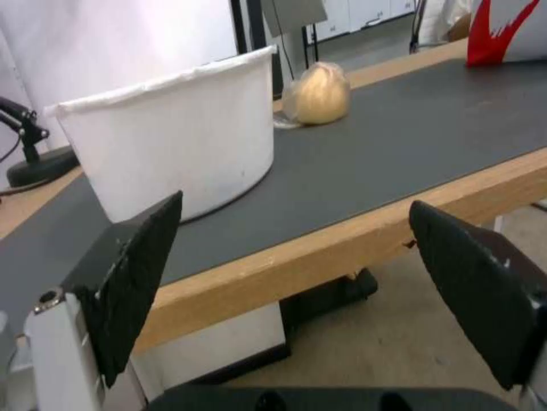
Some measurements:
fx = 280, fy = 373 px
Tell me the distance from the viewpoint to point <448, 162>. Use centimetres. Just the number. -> 24.6
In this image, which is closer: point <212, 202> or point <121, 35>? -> point <212, 202>
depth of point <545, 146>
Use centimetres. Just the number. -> 23.0
